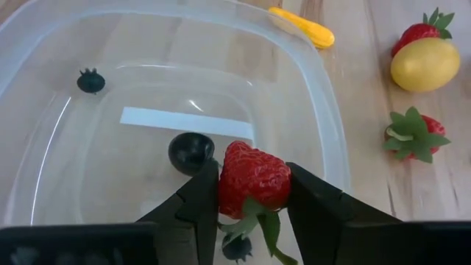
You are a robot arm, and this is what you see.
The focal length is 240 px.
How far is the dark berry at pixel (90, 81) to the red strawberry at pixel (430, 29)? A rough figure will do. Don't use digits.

Twenty-eight centimetres.

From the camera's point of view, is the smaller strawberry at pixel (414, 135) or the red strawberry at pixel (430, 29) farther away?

The red strawberry.

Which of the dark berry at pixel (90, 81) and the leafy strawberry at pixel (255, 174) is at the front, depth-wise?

The leafy strawberry.

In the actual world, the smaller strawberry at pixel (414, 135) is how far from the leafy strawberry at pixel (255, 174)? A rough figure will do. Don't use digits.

Fourteen centimetres.

